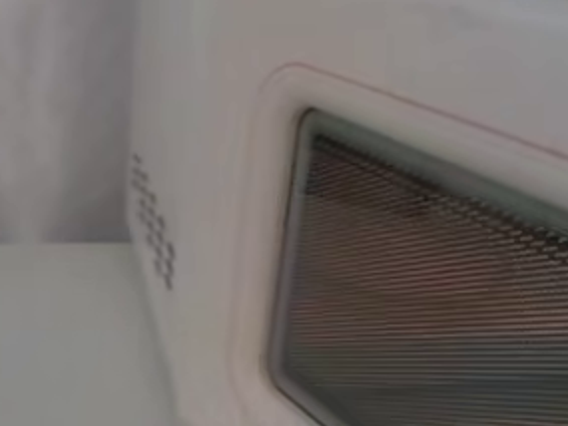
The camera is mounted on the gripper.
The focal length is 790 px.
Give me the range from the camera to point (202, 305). Roughly 37.5 cm.
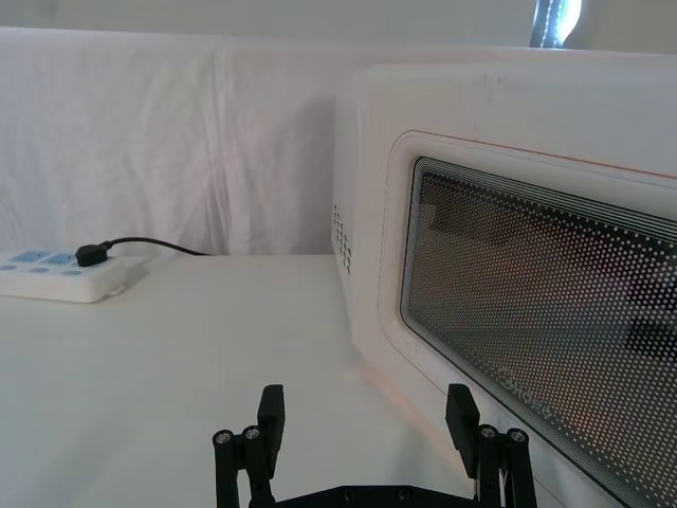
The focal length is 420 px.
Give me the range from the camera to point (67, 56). Roughly 58.3 cm.
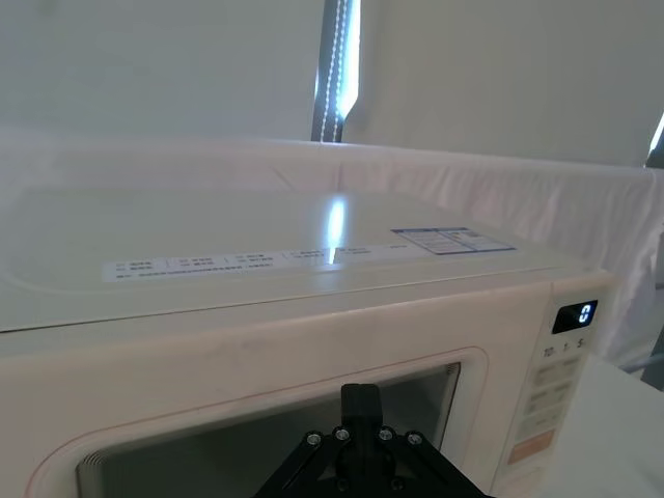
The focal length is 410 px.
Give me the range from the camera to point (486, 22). Roughly 89.1 cm.
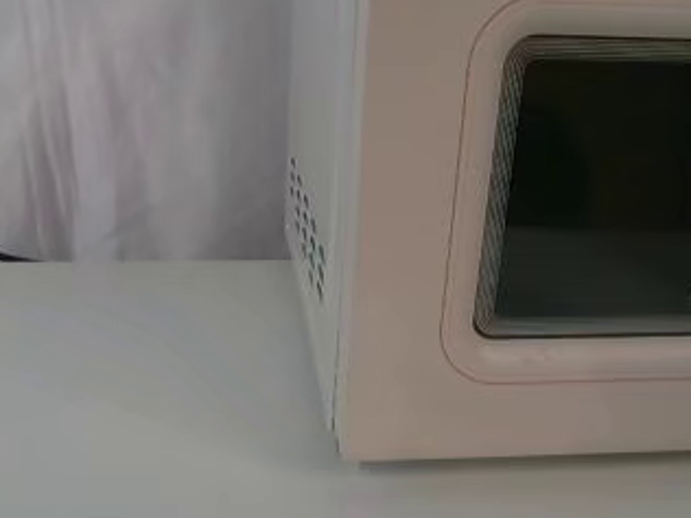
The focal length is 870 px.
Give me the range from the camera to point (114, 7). Roughly 62.9 cm.
